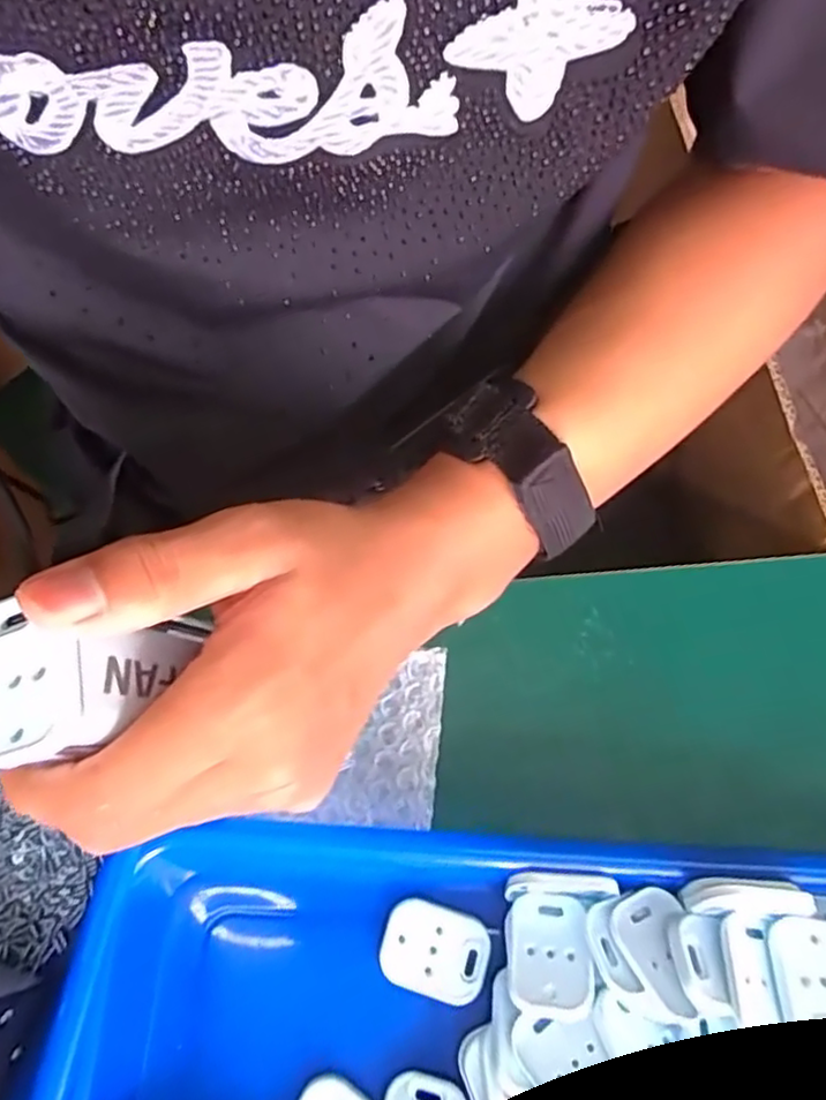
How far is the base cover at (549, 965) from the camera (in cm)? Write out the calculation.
Edge pixels: (549, 895), (549, 1017)
Real size ≈ 4.4 cm
Size in pixels = 1017 - 895 = 122 px
Focal length ≈ 730 px
Depth = focal length · real size / size in pixels = 730 · 4.4 / 122 = 26.3 cm
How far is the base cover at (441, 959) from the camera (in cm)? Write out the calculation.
Edge pixels: (382, 936), (487, 971)
Real size ≈ 4.1 cm
Size in pixels = √((487 - 382)² + (971 - 936)²) = 111 px
Depth = focal length · real size / size in pixels = 730 · 4.1 / 111 = 27.0 cm
